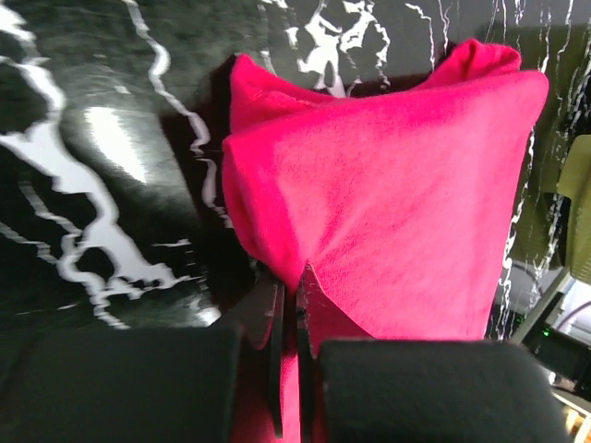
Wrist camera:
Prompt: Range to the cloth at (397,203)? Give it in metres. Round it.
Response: 0.18

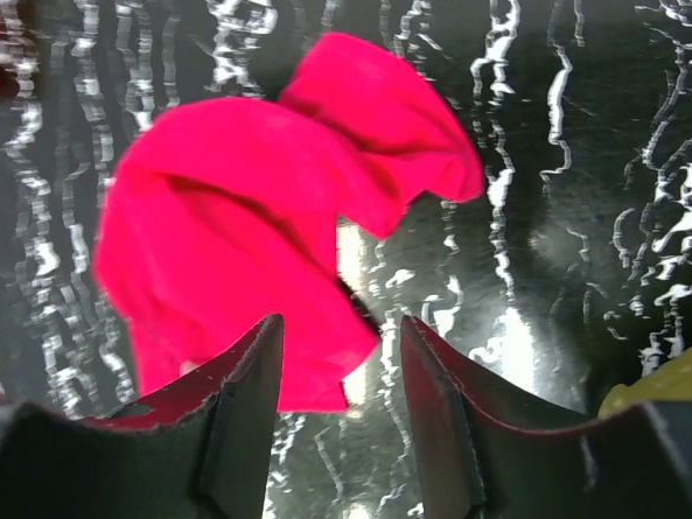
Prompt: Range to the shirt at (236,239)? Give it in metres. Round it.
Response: 0.37

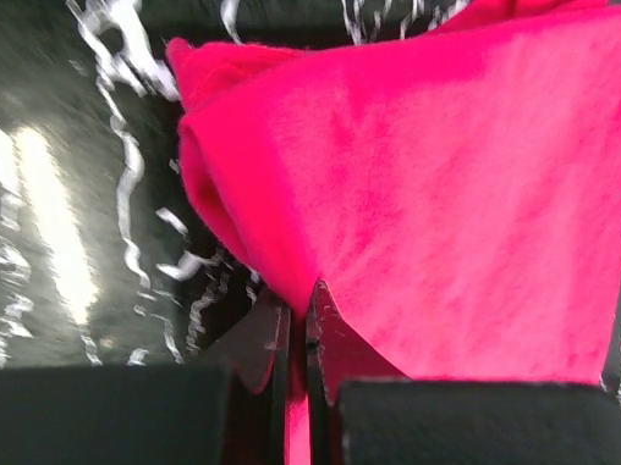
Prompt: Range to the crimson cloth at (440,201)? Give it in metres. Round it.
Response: 0.20

